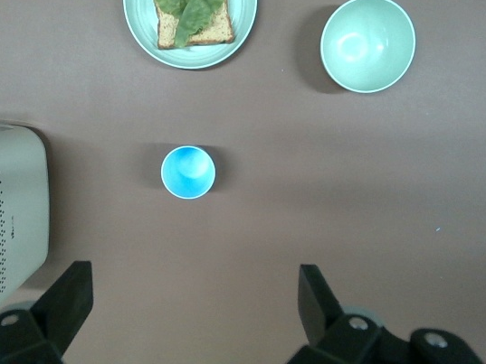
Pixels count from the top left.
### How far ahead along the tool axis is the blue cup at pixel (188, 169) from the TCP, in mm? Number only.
413

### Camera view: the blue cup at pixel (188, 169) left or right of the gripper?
left

